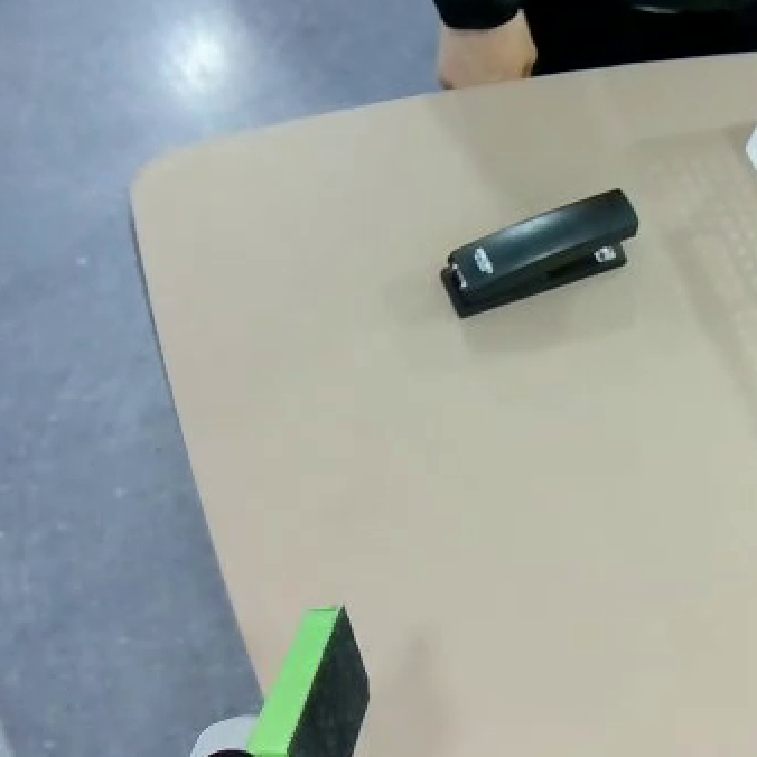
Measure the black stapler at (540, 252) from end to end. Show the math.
Actual size: about 12.0 cm
Endpoints: (443, 285), (637, 221)
Size in the image = sqrt((637 - 443)^2 + (285 - 221)^2) = 204 px
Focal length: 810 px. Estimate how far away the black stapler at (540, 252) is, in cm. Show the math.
Depth = focal length * actual size / size in the image = 810 * 12.0 / 204 = 47.6 cm
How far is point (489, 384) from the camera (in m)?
0.473
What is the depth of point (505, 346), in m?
0.483
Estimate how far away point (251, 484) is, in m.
0.422
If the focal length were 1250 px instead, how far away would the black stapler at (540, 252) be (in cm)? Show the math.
Depth = focal length * actual size / size in the image = 1250 * 12.0 / 204 = 73.5 cm
